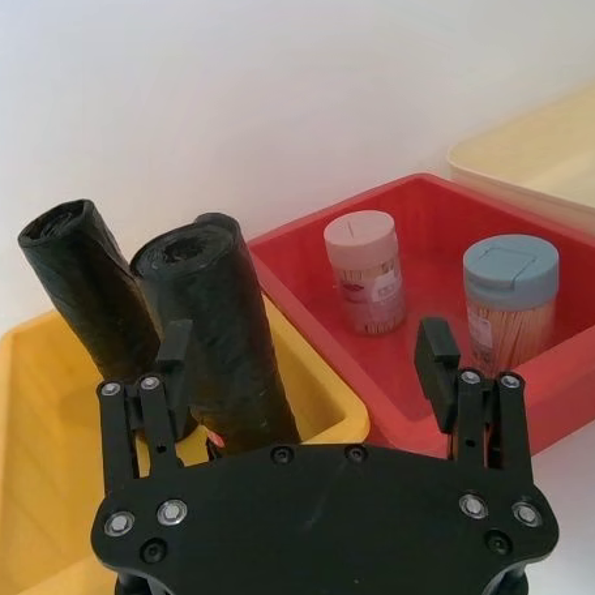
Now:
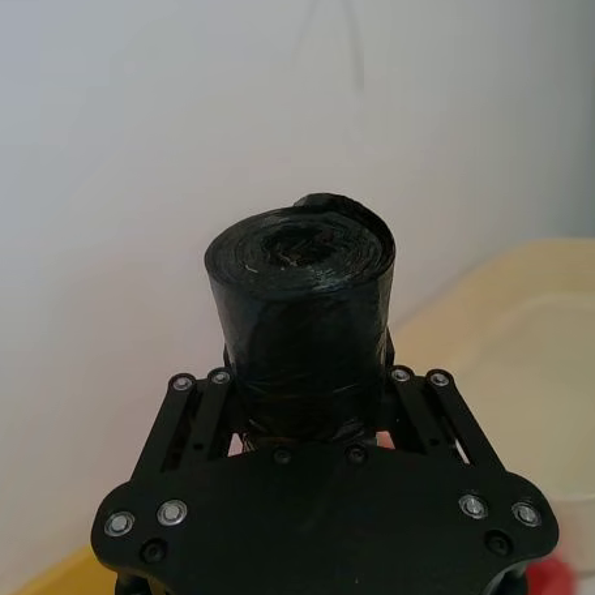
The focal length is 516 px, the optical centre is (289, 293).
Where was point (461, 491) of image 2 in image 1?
on the gripper
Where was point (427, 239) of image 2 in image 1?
[573, 33]
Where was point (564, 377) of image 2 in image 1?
out of view
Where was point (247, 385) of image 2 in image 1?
on the gripper
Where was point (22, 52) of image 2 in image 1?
out of view
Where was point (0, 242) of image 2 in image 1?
out of view
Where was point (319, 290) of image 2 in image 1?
moved
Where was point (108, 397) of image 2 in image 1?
[238, 121]
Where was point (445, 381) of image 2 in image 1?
on the gripper
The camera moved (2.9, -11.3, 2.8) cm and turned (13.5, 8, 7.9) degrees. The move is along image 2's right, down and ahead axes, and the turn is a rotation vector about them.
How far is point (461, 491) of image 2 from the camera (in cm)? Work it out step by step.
In image 1: it moves with the camera, so can't triangulate
Depth ≈ 11.0 cm
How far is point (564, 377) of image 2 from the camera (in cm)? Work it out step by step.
In image 1: out of view, so can't triangulate
Depth ≈ 54.7 cm
